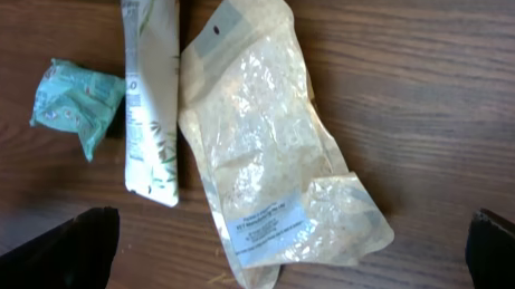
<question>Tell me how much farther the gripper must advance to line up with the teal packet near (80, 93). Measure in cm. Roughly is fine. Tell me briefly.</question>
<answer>Approximately 25 centimeters.</answer>
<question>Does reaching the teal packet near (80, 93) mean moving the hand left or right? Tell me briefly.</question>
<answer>For the teal packet near (80, 93), it's left.</answer>
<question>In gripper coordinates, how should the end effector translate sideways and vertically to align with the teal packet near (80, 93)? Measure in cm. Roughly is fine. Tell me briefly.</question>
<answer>Move 21 centimeters to the left and 8 centimeters down.</answer>
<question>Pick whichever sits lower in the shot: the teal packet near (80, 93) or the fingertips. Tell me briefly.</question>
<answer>In the shot, the fingertips appear lower than the teal packet near (80, 93).</answer>
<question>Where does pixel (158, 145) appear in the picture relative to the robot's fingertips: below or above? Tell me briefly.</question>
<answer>Pixel (158, 145) appears above the robot's fingertips in the picture.</answer>
